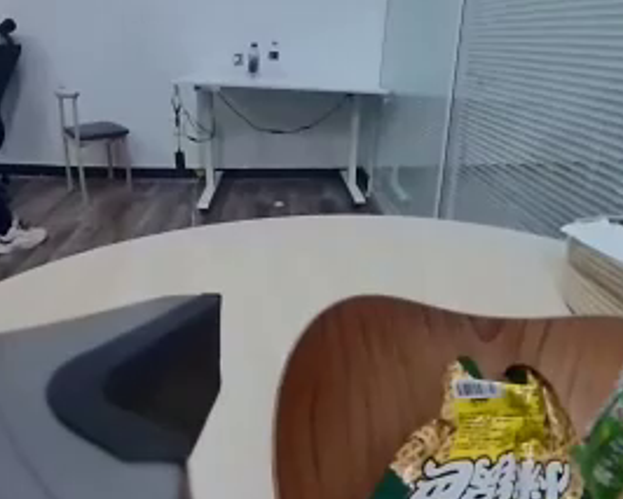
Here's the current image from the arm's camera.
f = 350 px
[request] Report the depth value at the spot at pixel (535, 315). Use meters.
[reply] Roughly 0.335 meters.
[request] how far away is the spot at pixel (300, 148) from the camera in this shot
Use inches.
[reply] The depth is 92.7 inches.
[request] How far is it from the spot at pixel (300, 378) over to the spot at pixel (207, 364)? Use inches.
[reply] 5.2 inches or so.
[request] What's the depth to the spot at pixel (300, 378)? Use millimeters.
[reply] 211 millimeters.
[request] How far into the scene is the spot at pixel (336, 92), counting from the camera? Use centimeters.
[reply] 212.1 centimeters or so.
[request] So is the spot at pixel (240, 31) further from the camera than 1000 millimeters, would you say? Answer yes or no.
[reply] yes
